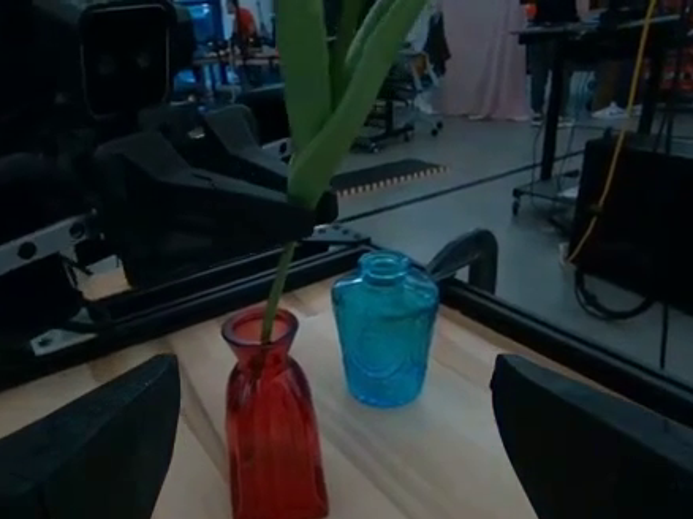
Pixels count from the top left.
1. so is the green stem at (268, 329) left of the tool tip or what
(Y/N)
Y.
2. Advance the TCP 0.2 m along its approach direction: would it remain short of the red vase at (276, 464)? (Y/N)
N.
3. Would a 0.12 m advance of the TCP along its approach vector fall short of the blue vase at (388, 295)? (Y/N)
Y.
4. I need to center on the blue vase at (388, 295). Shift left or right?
Right.
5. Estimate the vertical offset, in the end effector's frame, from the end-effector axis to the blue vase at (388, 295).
Down by 0.061 m.
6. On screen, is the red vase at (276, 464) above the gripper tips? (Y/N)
N.
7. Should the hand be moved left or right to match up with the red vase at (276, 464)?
Left.
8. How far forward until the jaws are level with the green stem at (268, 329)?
0.117 m.
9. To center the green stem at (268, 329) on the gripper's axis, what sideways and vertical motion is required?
Left by 0.022 m and down by 0.045 m.
